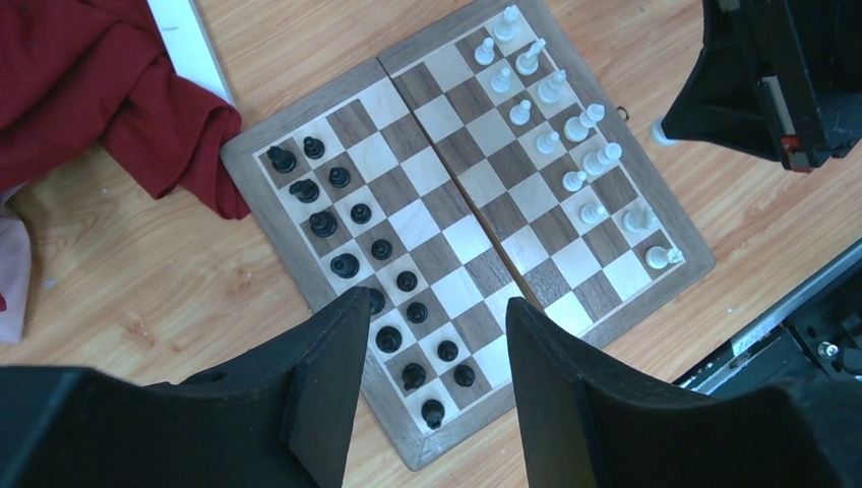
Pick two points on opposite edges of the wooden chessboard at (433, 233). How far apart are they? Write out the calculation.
Actual size ≈ 28.4 cm
Opposite edges: (316, 310), (616, 116)
Size in pixels = √((616 - 316)² + (310 - 116)²) = 357 px
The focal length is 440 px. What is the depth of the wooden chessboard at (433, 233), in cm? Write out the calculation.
Depth = focal length × actual size / size in pixels = 440 × 28.4 / 357 = 35.0 cm
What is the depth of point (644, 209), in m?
0.330
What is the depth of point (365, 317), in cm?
14.2
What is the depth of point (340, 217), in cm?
33.5
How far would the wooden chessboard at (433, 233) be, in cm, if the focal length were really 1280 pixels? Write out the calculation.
Depth = focal length × actual size / size in pixels = 1280 × 28.4 / 357 = 101.8 cm
